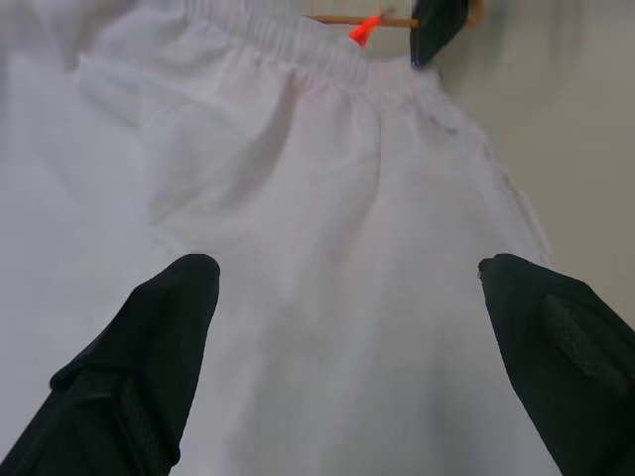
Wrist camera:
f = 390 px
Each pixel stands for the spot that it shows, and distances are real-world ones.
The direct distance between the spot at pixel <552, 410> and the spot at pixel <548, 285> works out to 2 cm.
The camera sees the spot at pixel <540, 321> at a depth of 7 cm.
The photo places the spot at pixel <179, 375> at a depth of 7 cm.
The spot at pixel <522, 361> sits 8 cm from the camera.
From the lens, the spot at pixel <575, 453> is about 7 cm away.
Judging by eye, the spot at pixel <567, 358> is 7 cm from the camera.
